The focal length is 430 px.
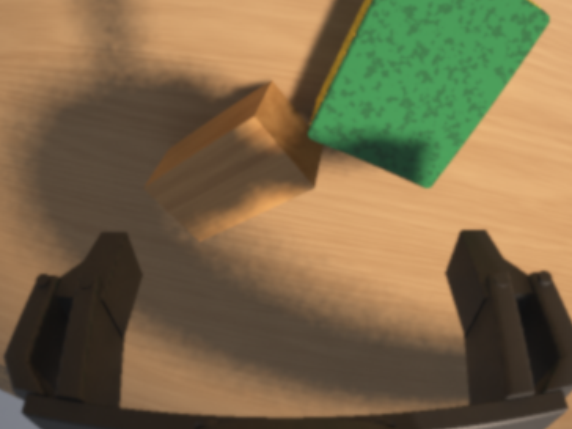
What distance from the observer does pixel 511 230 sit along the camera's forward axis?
0.245m

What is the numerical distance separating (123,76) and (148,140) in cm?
4.4

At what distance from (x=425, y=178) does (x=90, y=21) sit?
0.191 meters

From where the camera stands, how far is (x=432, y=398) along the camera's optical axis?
16.47 inches

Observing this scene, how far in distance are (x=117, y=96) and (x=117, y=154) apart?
0.145 feet

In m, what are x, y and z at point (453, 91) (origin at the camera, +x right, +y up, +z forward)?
(0.067, 0.049, 0.159)

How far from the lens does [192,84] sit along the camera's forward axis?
21.8 cm

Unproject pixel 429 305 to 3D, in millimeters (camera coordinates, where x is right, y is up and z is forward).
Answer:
(108, -69, 308)

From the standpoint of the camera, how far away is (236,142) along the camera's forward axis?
0.634 feet

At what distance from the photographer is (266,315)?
0.353 metres

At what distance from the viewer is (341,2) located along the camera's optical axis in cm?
17.6

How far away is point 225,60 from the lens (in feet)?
0.675

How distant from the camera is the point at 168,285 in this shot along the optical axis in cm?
35.1

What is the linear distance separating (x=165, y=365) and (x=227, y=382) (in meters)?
0.075

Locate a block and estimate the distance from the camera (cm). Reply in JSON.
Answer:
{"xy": [238, 165], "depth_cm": 20.3}

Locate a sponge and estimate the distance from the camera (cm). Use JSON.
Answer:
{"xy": [423, 60], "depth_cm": 15.3}
